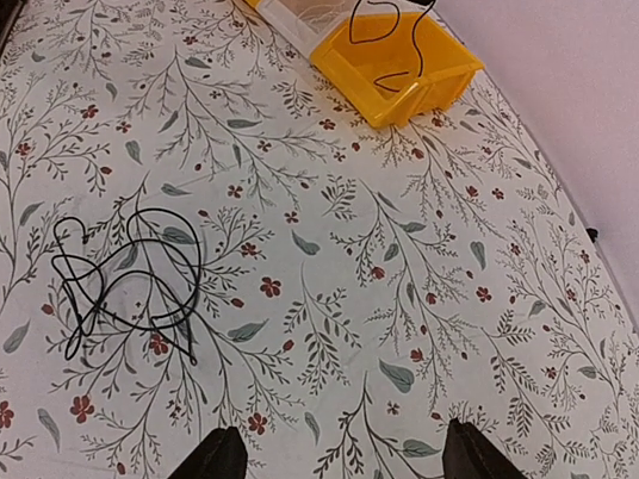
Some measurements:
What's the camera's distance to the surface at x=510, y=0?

Estimated at 53.6 cm.

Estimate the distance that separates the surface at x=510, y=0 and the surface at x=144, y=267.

Approximately 65.5 cm.

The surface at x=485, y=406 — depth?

Around 30.3 cm.

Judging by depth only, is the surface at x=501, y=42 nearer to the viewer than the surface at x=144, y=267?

No.

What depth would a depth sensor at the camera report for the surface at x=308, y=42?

Depth: 42.9 cm.

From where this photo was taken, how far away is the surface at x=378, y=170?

Somewhere near 40.5 cm.

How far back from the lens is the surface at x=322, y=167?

About 38.7 cm from the camera.

